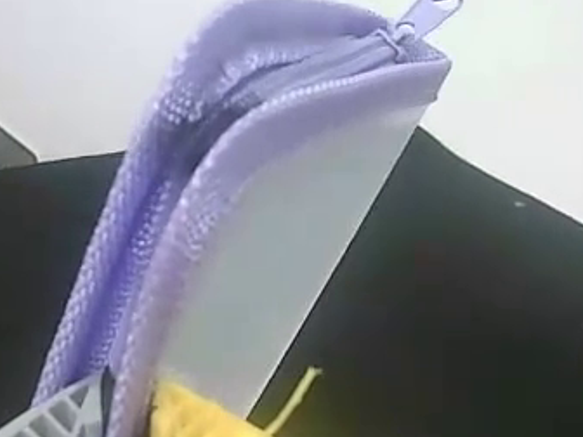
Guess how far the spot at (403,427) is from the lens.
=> 409 mm.
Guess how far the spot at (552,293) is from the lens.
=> 572 mm.
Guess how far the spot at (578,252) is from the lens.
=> 644 mm.
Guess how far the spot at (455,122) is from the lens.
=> 848 mm.
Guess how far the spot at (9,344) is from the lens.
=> 384 mm.
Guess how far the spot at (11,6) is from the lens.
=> 1282 mm.
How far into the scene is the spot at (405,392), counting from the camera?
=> 435 mm.
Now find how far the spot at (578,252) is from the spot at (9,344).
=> 448 mm.
